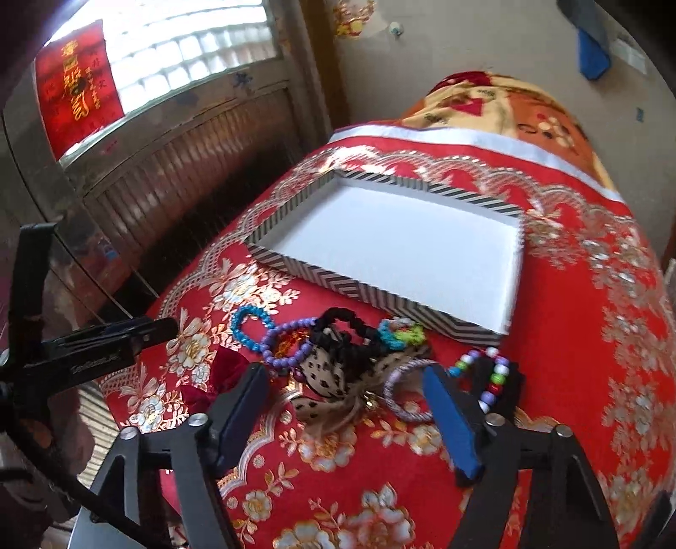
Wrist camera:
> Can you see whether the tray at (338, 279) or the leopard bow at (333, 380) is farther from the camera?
the tray
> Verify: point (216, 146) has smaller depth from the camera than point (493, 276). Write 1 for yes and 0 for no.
0
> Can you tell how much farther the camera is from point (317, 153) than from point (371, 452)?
36.6 centimeters
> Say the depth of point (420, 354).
22.3 centimeters
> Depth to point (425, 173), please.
41.8 centimeters
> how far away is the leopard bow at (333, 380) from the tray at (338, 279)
10.9 centimeters
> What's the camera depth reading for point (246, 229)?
42.9 centimeters
